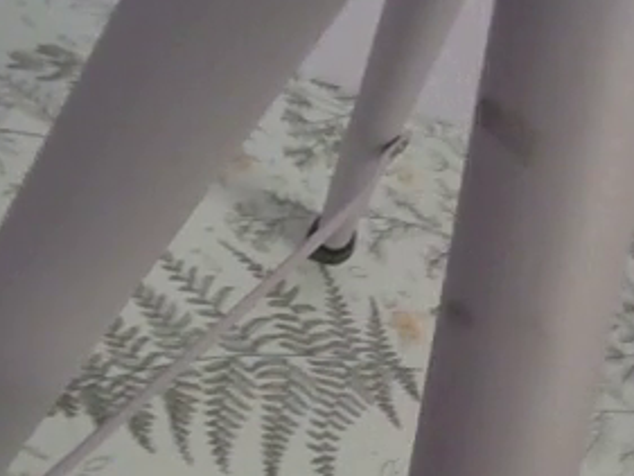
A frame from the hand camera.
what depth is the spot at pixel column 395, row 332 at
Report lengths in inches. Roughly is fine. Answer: 16
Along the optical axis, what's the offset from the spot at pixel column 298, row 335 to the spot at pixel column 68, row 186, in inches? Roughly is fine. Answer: -10
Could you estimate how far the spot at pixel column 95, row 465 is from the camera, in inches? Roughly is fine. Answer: 11
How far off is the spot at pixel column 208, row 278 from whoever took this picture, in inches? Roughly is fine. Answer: 14
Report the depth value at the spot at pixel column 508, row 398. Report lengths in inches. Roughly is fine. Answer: 3
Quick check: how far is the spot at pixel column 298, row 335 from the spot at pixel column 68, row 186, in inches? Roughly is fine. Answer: 10
